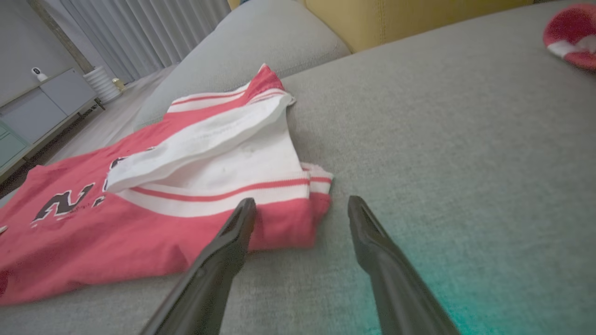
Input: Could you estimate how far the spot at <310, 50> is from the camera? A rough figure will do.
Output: 19 in, roughly.
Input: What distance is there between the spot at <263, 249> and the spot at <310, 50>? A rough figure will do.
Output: My estimate is 19 in.
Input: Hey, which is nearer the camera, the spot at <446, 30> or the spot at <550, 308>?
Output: The spot at <550, 308> sits closer.
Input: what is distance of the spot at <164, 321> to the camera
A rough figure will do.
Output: Close to 2 in.
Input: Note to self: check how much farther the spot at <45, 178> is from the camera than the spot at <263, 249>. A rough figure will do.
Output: The spot at <45, 178> is 7 in farther back.
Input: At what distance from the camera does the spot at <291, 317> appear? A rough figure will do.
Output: Around 4 in.
